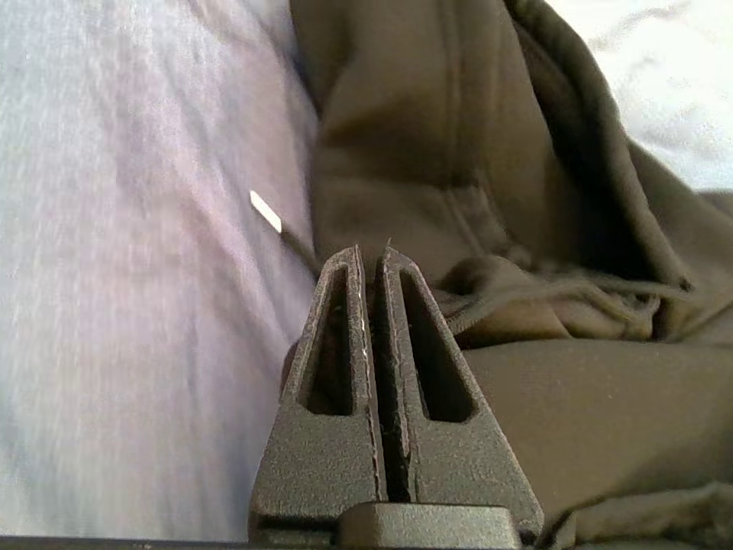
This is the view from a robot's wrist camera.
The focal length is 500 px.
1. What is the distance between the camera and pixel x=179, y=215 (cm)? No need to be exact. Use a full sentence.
The camera sees pixel x=179, y=215 at a depth of 20 cm.
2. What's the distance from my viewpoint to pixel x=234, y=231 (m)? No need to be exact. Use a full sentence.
The distance from the camera to pixel x=234, y=231 is 0.21 m.
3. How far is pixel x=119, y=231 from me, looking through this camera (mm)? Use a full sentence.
The depth of pixel x=119, y=231 is 182 mm.
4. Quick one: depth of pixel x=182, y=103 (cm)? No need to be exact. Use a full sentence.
Looking through the camera, pixel x=182, y=103 is about 21 cm away.
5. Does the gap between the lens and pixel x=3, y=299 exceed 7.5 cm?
Yep.
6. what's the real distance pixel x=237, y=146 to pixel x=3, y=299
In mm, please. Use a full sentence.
The real-world distance between pixel x=237, y=146 and pixel x=3, y=299 is approximately 112 mm.
